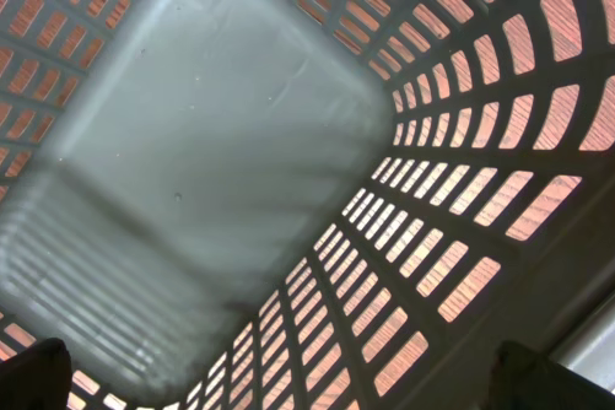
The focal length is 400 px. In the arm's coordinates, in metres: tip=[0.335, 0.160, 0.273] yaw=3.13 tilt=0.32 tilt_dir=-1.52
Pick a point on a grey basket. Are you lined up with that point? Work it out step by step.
Grey basket: at (495, 222)
Spot straight below the gripper: (279, 219)
Offset right in the picture ≈ 0.084 m
Offset up in the picture ≈ 0.026 m
Picture right, in the arm's axes = (cos(yaw), sin(yaw)) = (cos(3.13), sin(3.13)) = (-1.000, 0.012)
Picture up, in the arm's axes = (-sin(yaw), cos(yaw)) = (-0.012, -1.000)
Move = offset right · picture right + offset up · picture up = 0.084 · (-1.000, 0.012) + 0.026 · (-0.012, -1.000) = (-0.084, -0.025) m
Goal = tip + move = (0.335, 0.160) + (-0.084, -0.025) = (0.251, 0.135) m
Length of the move = √((-0.084)² + (-0.025)²) = 0.088 m
Lined up (within 0.02 m)? 0.088 ≥ 0.02, so no
